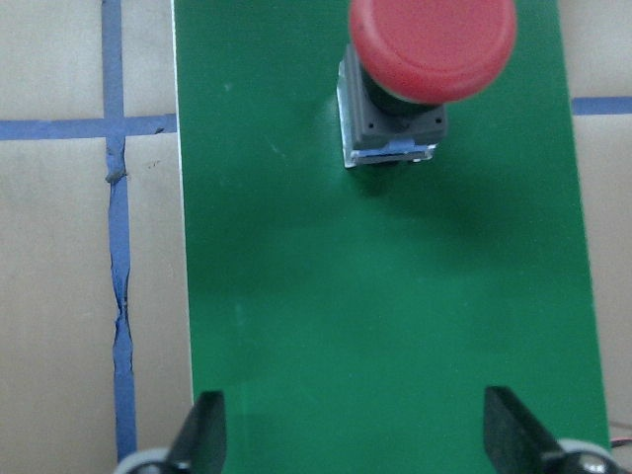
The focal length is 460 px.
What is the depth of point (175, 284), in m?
0.234
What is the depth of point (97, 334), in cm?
23.0
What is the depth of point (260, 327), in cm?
16.4
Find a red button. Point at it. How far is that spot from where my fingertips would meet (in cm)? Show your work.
Where the fingertips would meet: pixel (351, 402), depth ≈ 16.0 cm
Red button: pixel (433, 51), depth ≈ 11.0 cm
Forward = object depth − fingertip depth = 11.0 − 16.0 = -5.0 cm
Right of the fingertips ≈ 1.6 cm
Down from the fingertips ≈ -10.2 cm
Straight-line distance = √(forward² + right² + down²) = √((-5.0)² + 1.6² + (-10.2)²) = 11.5 cm
